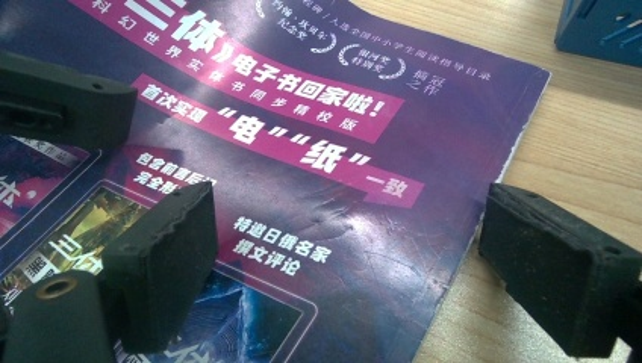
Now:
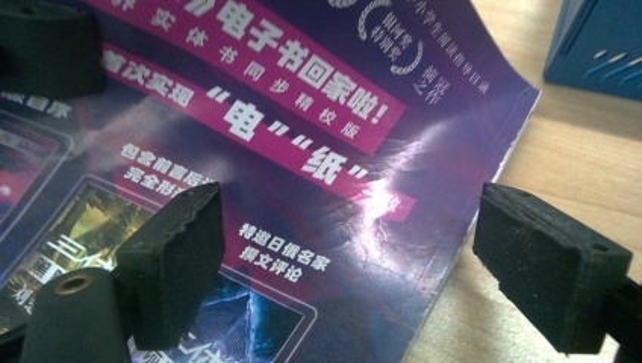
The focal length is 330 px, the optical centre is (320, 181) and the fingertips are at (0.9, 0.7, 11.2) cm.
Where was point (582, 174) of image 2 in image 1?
[599, 149]
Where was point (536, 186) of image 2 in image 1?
[551, 163]
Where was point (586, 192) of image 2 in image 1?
[605, 169]
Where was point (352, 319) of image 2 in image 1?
[356, 316]
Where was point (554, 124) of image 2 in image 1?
[568, 95]
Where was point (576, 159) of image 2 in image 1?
[592, 133]
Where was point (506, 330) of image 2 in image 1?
[522, 321]
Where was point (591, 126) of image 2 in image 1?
[608, 97]
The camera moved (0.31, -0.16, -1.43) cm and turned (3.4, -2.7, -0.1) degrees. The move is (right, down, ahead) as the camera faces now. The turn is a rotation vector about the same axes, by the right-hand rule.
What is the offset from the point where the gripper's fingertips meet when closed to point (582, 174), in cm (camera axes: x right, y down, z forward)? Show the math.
In image 1: (599, 149)
Lens distortion: small
Without the rotation = (599, 149) rotated by (-3.4, 2.7, 0.1) degrees = (626, 168)
Shift in x = 626 - 582 = 44 px
Pixels from centre = 626 - 320 = 306 px
Depth = (focal length · move right - pixels from centre · move ahead) / shift = (330 · 0.31 - 306 · (-1.43)) / 44 = (102.3 - (-437.58)) / 44 = 539.88 / 44 = 12.3 cm
Right of the camera = (x - centre x) · depth / focal length = (582 - 320) · 12.3 / 330 = 9.8 cm
Down from the camera = (y - centre y) · depth / focal length = (174 - 181) · 12.3 / 330 = -0.3 cm
From the fingertips = (right, down, depth) - fingertips = (9.8, -0.3, 12.3) - (0.9, 0.7, 11.2) = (8.9, -1.0, 1.1) cm
Would closing now pinch that exact spot? no
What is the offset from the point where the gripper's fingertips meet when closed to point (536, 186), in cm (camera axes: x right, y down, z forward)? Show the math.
In image 1: (551, 163)
Lens distortion: small
Without the rotation = (551, 163) rotated by (-3.4, 2.7, 0.1) degrees = (575, 183)
Shift in x = 575 - 536 = 39 px
Pixels from centre = 575 - 320 = 255 px
Depth = (focal length · move right - pixels from centre · move ahead) / shift = (330 · 0.31 - 255 · (-1.43)) / 39 = (102.3 - (-364.65)) / 39 = 466.95 / 39 = 12.0 cm
Right of the camera = (x - centre x) · depth / focal length = (536 - 320) · 12.0 / 330 = 7.9 cm
Down from the camera = (y - centre y) · depth / focal length = (186 - 181) · 12.0 / 330 = 0.2 cm
From the fingertips = (right, down, depth) - fingertips = (7.9, 0.2, 12.0) - (0.9, 0.7, 11.2) = (7.0, -0.5, 0.8) cm
Would closing now pinch that exact spot? no
